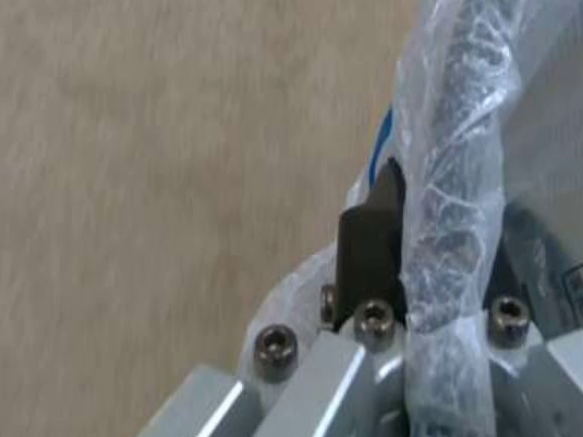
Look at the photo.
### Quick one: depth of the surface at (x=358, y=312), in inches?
Around 4.0 in

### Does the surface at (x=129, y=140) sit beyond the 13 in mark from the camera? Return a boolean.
True

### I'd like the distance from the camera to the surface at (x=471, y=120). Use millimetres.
Around 99 mm

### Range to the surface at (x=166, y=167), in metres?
Around 0.416 m

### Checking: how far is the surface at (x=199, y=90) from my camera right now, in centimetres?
Around 43.3 cm

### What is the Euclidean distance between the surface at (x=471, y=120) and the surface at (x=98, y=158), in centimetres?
Around 37.0 cm

